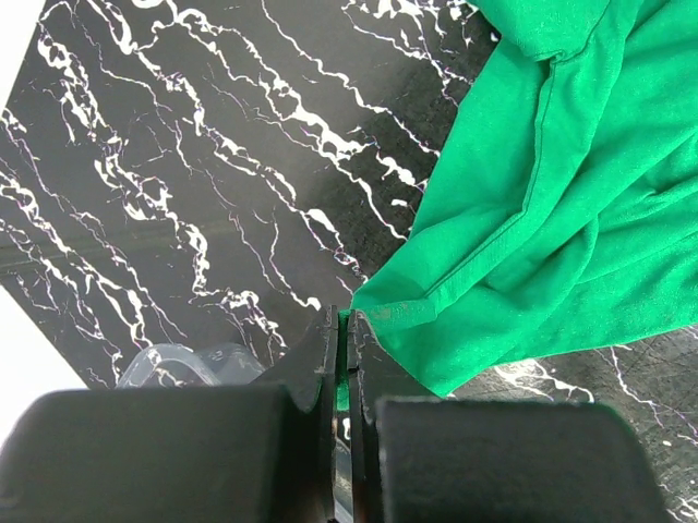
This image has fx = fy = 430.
(1) Let me know the depth of the point at [153, 268].
1: 41.0 cm
2: 21.0 cm
Solution: 1
(2) the point at [496, 32] or the point at [193, 147] nearer to camera
1: the point at [496, 32]
2: the point at [193, 147]
Solution: 1
(3) Which is farther away in this picture, the point at [80, 67] or the point at [505, 300]?
1: the point at [505, 300]
2: the point at [80, 67]
Solution: 2
(4) How far away from the viewer does the point at [88, 52] sit?
1: 154.7 cm
2: 38.8 cm
3: 97.5 cm
4: 61.5 cm
Solution: 2
(5) What distance is the point at [662, 163] from the camera at?
1: 24.2 cm
2: 38.8 cm
Solution: 1
(6) If I drew a straight line from the point at [80, 67] to the point at [193, 147], how long would it be?
1: 14.7 cm
2: 7.7 cm
3: 28.2 cm
Solution: 1
